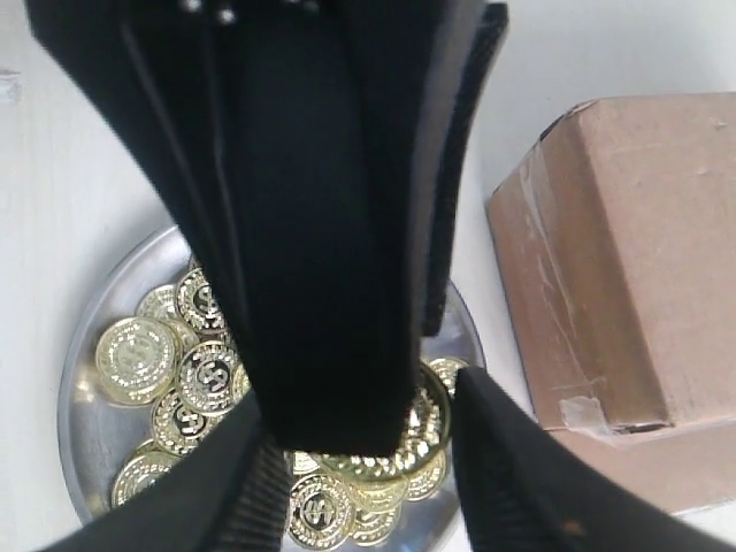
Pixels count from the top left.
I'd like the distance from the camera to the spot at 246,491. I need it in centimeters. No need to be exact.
8 cm
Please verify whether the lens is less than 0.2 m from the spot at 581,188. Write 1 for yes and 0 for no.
0
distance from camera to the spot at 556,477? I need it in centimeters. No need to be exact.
8 cm
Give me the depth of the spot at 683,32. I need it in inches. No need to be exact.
15 in
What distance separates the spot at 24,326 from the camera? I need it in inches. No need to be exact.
11 in
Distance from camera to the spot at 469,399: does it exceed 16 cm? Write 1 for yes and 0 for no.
0
